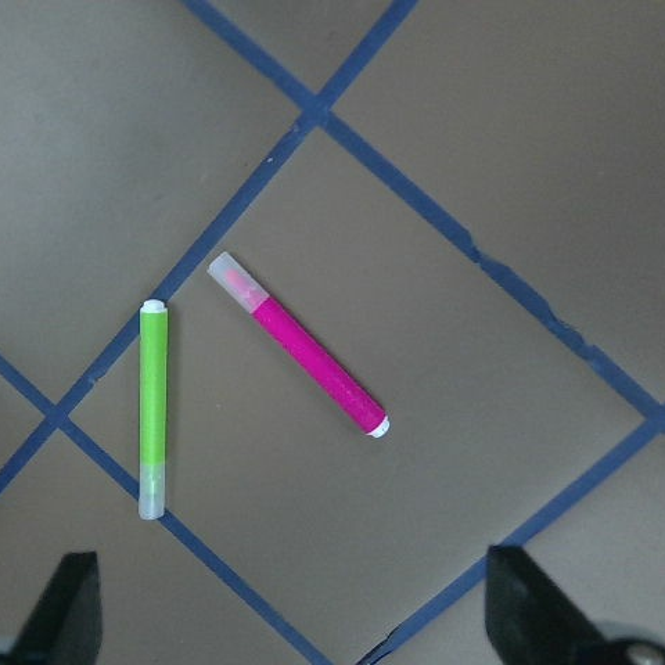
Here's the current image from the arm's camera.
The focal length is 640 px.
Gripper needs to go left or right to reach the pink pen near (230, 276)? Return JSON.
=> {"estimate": "left"}
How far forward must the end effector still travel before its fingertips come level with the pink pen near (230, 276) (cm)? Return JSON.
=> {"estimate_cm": 20.5}
